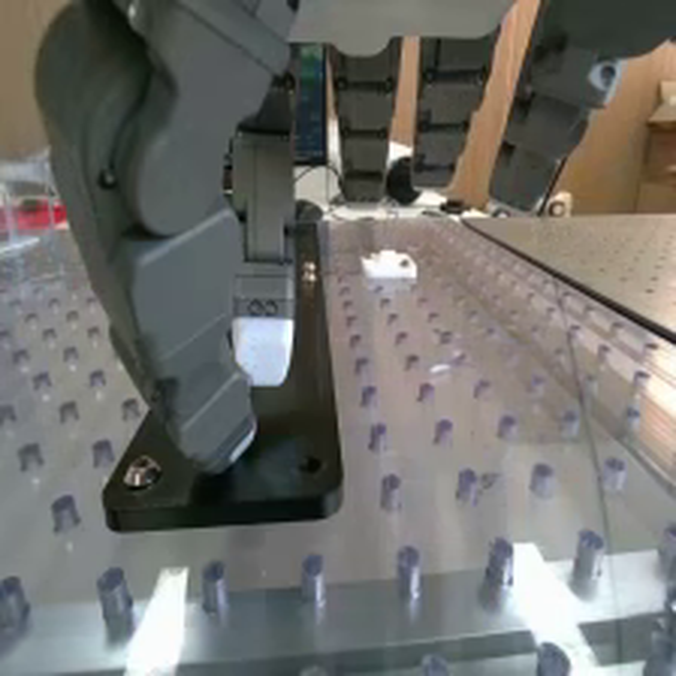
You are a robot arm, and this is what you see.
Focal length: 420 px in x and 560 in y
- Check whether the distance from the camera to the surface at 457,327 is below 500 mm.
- Yes.
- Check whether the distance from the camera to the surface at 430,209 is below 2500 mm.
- Yes.
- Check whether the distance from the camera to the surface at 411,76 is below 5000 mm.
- Yes.
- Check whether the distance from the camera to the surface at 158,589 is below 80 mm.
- No.
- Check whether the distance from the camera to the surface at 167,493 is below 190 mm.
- Yes.
